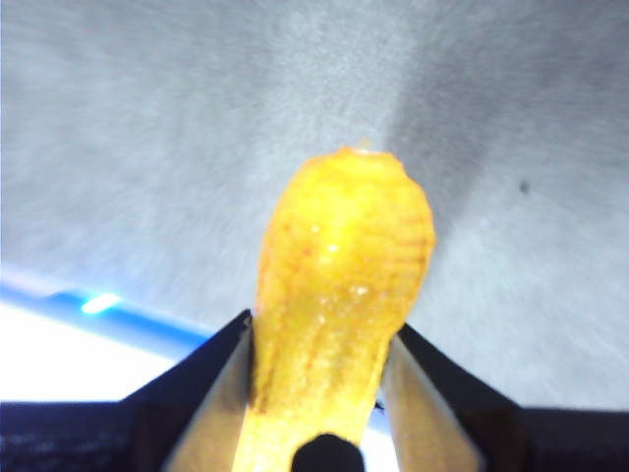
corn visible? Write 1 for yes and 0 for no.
1
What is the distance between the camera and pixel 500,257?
around 8.9in
